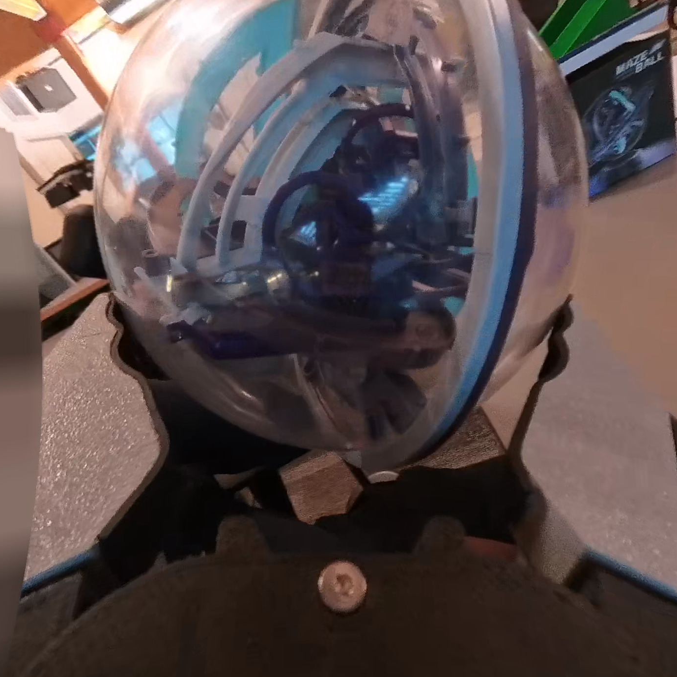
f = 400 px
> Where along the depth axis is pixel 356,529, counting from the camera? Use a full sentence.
Relative to the camera, pixel 356,529 sits at a depth of 49.6 centimeters.
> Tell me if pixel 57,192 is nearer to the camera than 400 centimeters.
yes
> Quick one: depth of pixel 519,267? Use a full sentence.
The estimated depth of pixel 519,267 from the camera is 7.4 centimeters.
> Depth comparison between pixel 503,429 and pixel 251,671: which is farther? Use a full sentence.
Between pixel 503,429 and pixel 251,671, the more distant from the lens is pixel 503,429.
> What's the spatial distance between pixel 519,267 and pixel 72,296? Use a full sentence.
Measured in 3D, the distance from pixel 519,267 to pixel 72,296 is 245.4 centimeters.
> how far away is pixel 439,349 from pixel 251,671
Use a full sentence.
The segment joining pixel 251,671 and pixel 439,349 has a length of 6.5 centimeters.
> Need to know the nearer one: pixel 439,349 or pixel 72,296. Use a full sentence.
Depth-wise, of pixel 439,349 and pixel 72,296, the nearer is pixel 439,349.
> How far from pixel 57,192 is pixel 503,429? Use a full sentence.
The distance from pixel 503,429 to pixel 57,192 is 229.4 centimeters.
